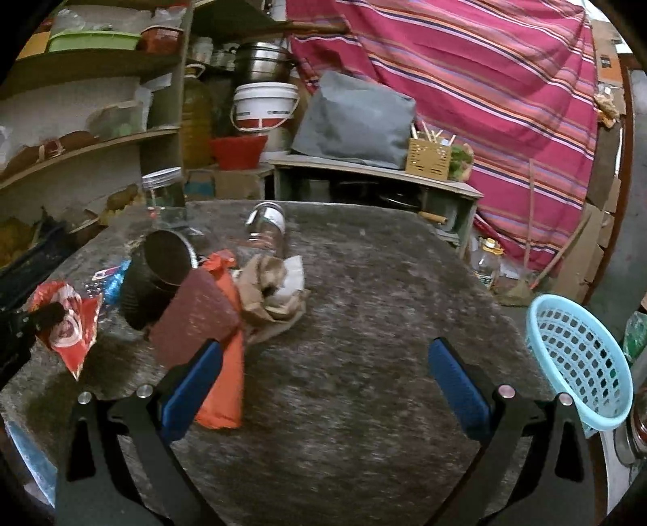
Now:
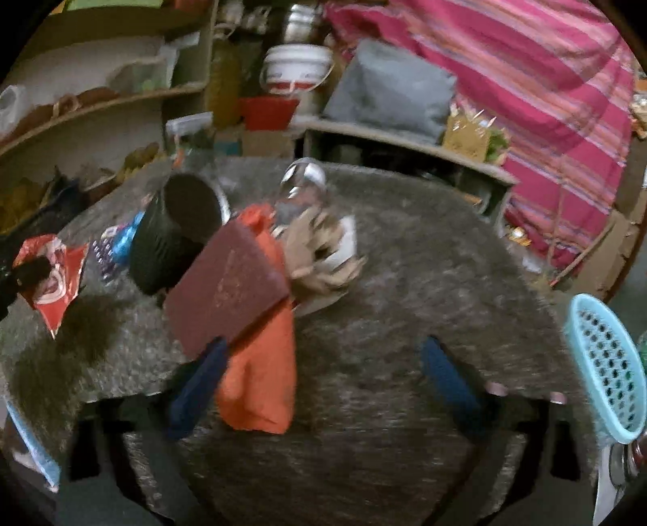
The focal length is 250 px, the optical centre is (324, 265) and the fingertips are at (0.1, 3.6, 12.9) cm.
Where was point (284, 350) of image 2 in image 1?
[235, 365]
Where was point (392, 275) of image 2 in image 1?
[342, 301]
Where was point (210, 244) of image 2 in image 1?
[182, 287]
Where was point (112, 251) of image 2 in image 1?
[104, 293]
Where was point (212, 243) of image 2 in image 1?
[183, 287]
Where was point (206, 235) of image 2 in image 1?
[179, 280]
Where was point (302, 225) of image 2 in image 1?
[251, 269]
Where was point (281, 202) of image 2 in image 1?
[243, 246]
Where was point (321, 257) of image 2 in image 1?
[268, 293]
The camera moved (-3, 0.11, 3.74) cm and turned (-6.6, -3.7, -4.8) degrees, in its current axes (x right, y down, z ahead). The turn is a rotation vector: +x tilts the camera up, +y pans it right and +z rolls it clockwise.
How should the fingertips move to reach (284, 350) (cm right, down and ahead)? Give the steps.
In image 1: (235, 365)
Lens distortion: too large to triangulate
Estimated depth ≈ 10.5 cm
Right of the camera ≈ -1.8 cm
Down from the camera ≈ 3.7 cm
From the fingertips = (right, down, depth) - fingertips = (-1.8, 3.7, 10.5) - (0.1, 3.6, 12.9) = (-1.9, 0.1, -2.4) cm
Between the fingers? yes
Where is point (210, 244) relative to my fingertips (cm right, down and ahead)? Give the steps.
In image 1: (182, 287)
Lens distortion: too large to triangulate
Estimated depth ≈ 13.8 cm
Right of the camera ≈ -6.8 cm
Down from the camera ≈ -1.3 cm
From the fingertips = (right, down, depth) - fingertips = (-6.8, -1.3, 13.8) - (0.1, 3.6, 12.9) = (-6.9, -4.9, 0.9) cm
Between the fingers? no
